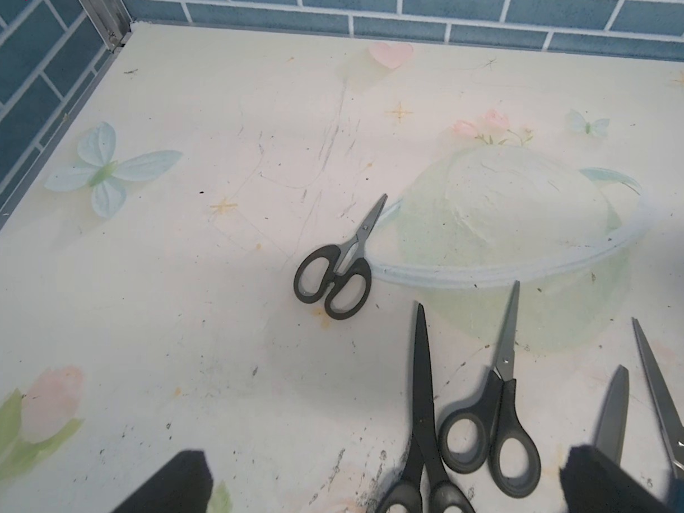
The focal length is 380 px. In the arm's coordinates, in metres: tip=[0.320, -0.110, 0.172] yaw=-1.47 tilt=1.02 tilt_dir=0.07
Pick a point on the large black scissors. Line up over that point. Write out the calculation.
Large black scissors: at (443, 497)
Where the gripper would land: (373, 471)
Gap right in the picture ≈ 0.042 m
Gap up in the picture ≈ -0.012 m
Picture right, in the arm's axes = (cos(yaw), sin(yaw)) = (cos(-1.47), sin(-1.47)) = (0.101, -0.995)
Picture up, in the arm's axes = (-sin(yaw), cos(yaw)) = (0.995, 0.101)
Move = gap right · picture right + gap up · picture up = 0.042 · (0.101, -0.995) + (-0.012) · (0.995, 0.101) = (-0.008, -0.043) m
Target = tip + move = (0.320, -0.110) + (-0.008, -0.043) = (0.312, -0.153) m
Distance to move = √((-0.008)² + (-0.043)²) = 0.044 m
Lined up to begin with (within 0.02 m)? 0.044 ≥ 0.02, so no
